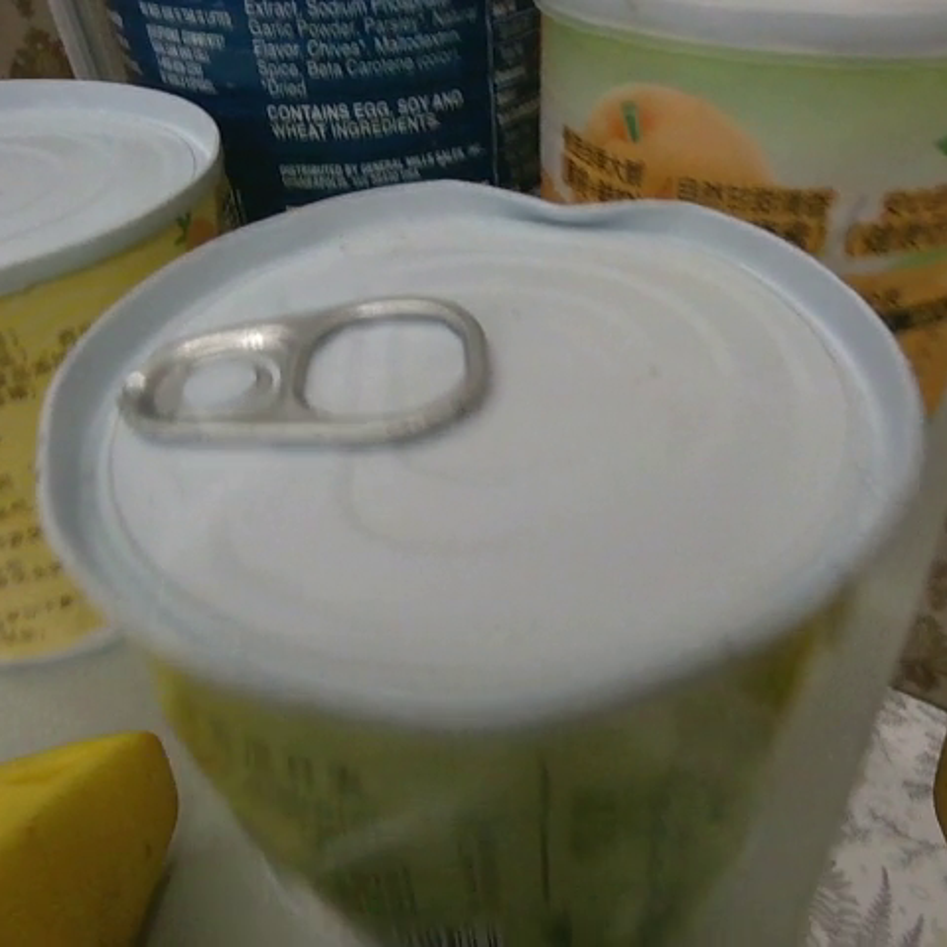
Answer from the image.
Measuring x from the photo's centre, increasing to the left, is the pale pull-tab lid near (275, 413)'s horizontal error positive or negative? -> positive
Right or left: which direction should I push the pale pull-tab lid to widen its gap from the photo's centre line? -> left
